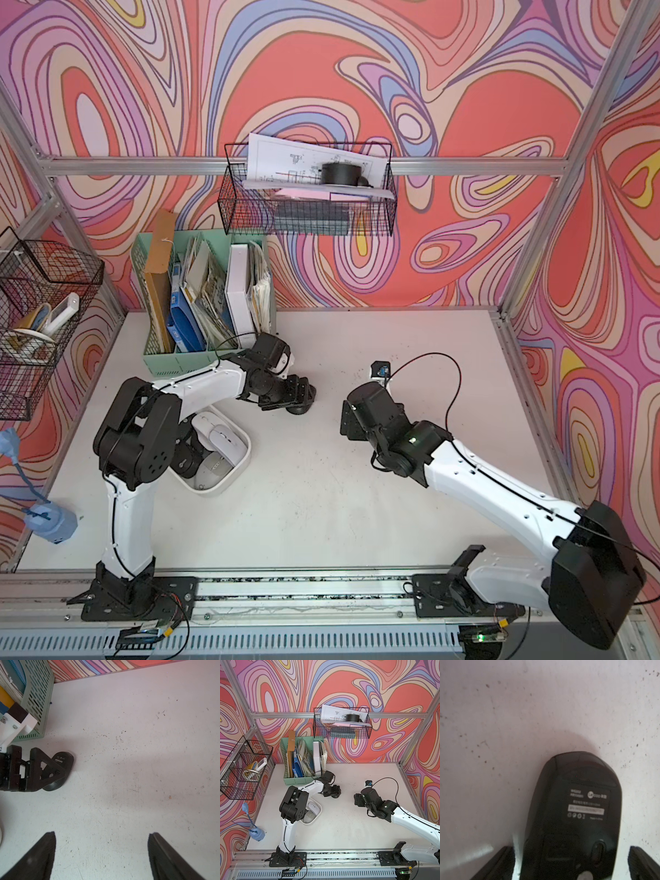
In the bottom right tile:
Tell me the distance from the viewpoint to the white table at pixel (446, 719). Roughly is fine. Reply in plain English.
Measured from the camera, the white table at pixel (446, 719) is 8 centimeters away.
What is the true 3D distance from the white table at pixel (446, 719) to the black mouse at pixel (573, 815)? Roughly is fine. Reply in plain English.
The distance from the white table at pixel (446, 719) to the black mouse at pixel (573, 815) is 8 centimeters.
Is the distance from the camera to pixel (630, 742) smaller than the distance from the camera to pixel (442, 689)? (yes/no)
No.
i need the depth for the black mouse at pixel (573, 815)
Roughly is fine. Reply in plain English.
The black mouse at pixel (573, 815) lies at roughly 8 centimeters from the camera.
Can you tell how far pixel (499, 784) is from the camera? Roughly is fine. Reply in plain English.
The distance between the camera and pixel (499, 784) comes out to 9 centimeters.
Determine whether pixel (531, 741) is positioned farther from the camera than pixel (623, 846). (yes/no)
No.
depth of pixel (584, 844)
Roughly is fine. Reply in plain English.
The camera is separated from pixel (584, 844) by 8 centimeters.
